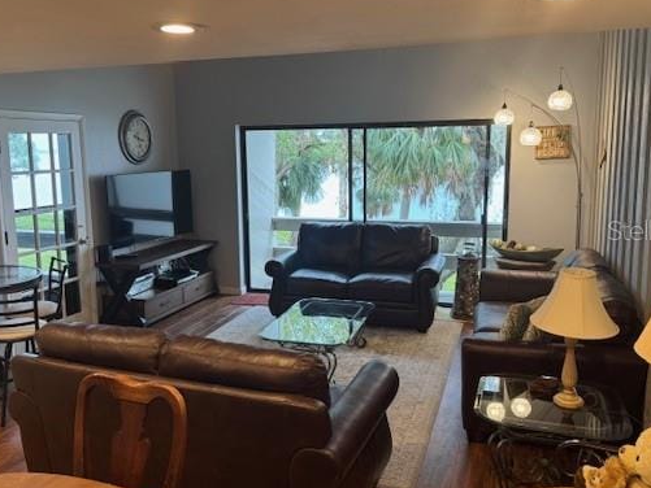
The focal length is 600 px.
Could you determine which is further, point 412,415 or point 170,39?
point 412,415

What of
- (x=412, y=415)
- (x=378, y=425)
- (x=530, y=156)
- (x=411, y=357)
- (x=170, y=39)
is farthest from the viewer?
(x=530, y=156)

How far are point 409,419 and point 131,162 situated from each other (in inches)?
158

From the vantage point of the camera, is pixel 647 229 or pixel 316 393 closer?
pixel 316 393

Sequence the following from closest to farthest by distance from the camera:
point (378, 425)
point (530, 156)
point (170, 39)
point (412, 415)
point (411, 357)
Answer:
point (170, 39) < point (378, 425) < point (412, 415) < point (411, 357) < point (530, 156)

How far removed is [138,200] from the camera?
6.03m

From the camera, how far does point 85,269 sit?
5603 mm

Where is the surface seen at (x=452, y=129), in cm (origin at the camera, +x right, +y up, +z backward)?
(131, 119, -620)

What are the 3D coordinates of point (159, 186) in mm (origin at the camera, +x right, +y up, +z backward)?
(-1764, 614, -6334)

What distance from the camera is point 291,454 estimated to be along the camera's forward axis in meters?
2.28

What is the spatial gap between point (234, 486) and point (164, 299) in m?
3.87

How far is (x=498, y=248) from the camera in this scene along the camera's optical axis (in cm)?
571

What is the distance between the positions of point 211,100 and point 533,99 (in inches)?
138

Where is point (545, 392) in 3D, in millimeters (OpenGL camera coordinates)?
(1083, -733, -3010)

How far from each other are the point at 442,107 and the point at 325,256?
6.36 feet

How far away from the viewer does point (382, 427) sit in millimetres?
2960

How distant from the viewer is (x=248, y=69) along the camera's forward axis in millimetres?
6663

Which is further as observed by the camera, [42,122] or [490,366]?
[42,122]

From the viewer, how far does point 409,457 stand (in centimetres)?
339

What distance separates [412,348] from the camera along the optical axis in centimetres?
515

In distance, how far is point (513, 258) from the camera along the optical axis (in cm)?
562

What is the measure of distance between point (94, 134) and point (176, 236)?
5.44 ft

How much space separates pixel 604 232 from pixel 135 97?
4695 millimetres
